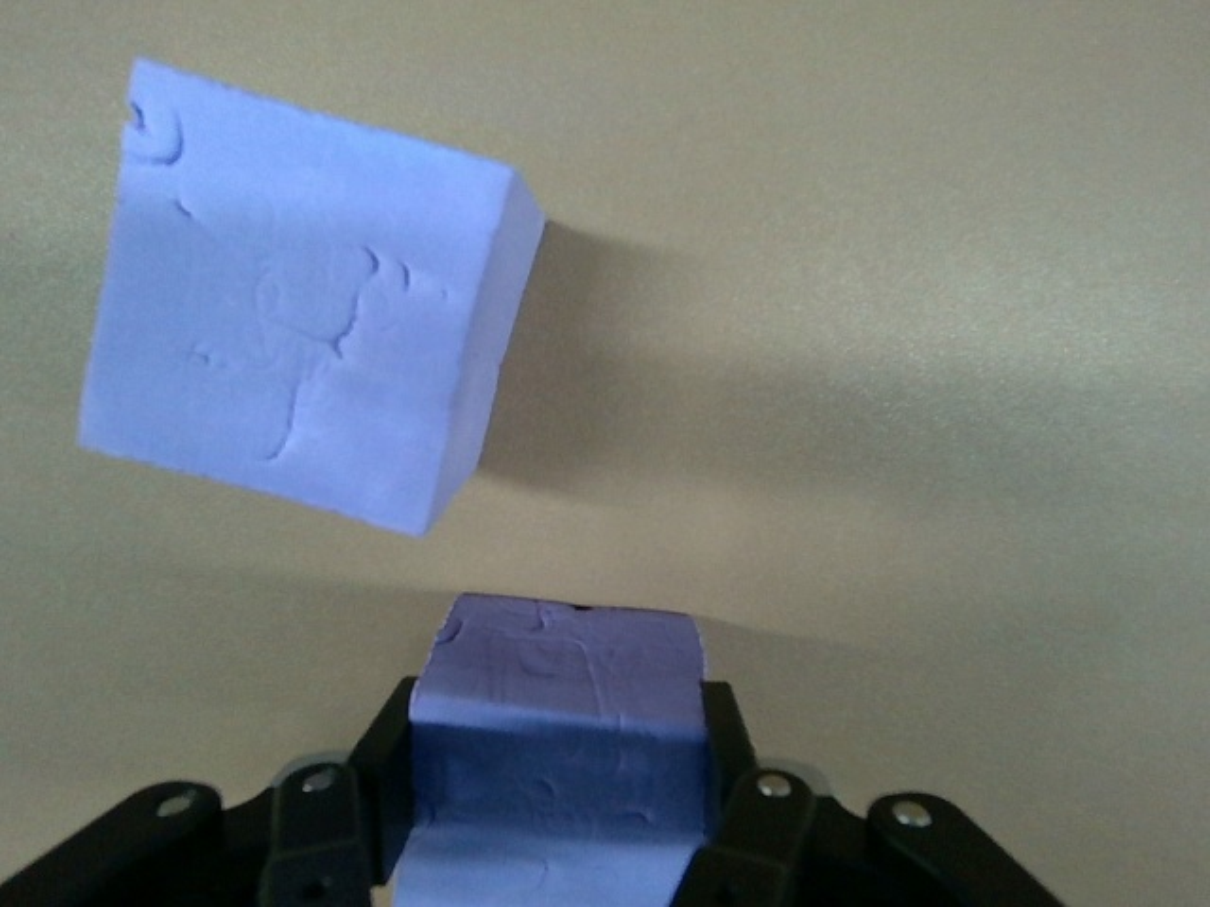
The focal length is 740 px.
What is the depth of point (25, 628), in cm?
18.4
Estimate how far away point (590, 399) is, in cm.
17.8
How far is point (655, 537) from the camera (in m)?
0.184
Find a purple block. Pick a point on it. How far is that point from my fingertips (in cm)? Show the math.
Where the fingertips would meet: at (564, 738), depth ≈ 16.4 cm
Purple block: at (316, 273), depth ≈ 11.2 cm
Forward = object depth − fingertip depth = 11.2 − 16.4 = -5.2 cm
Right of the fingertips ≈ -3.5 cm
Down from the fingertips ≈ -9.1 cm
Straight-line distance = √(forward² + right² + down²) = √((-5.2)² + (-3.5)² + (-9.1)²) = 11.0 cm
